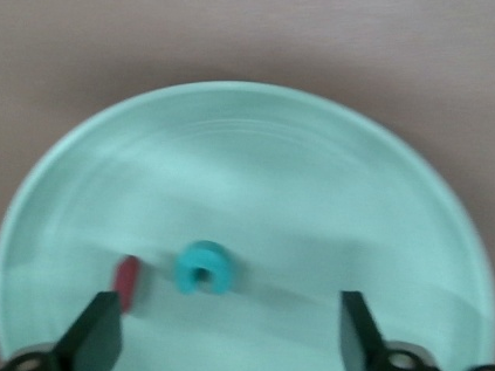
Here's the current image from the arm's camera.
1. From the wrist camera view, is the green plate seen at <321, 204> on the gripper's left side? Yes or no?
no
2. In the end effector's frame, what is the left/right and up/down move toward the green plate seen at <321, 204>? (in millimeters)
right 36 and up 32
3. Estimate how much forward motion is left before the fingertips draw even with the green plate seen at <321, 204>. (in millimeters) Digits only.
25
